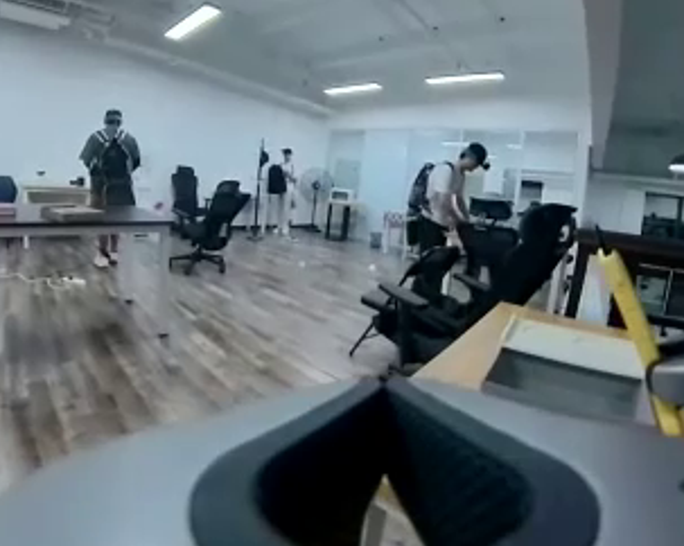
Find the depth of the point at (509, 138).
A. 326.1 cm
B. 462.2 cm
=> B
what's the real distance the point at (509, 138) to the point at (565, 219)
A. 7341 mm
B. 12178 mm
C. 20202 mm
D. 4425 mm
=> D
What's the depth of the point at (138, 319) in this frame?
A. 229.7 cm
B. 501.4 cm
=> A
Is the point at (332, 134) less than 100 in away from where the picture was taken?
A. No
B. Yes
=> A
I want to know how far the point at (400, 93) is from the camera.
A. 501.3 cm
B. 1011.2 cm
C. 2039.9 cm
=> A
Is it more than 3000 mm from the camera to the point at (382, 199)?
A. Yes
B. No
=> A
